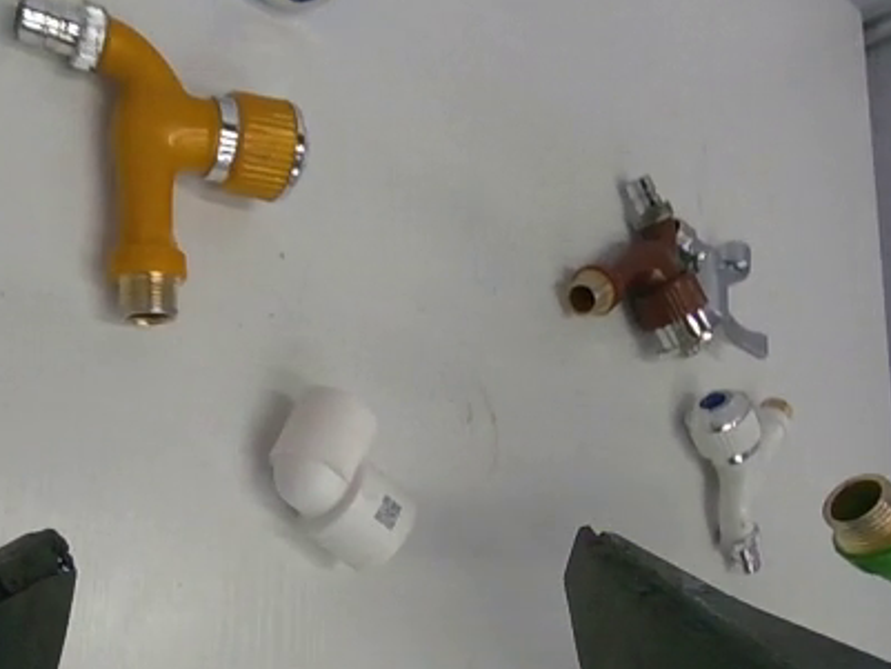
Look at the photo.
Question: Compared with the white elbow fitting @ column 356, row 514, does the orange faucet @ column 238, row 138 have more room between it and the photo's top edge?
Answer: No.

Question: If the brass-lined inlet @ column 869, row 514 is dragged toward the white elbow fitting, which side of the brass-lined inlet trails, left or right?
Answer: Right.

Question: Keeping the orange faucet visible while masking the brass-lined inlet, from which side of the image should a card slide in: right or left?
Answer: Right.

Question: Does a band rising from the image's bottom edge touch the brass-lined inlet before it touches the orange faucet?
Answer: Yes.

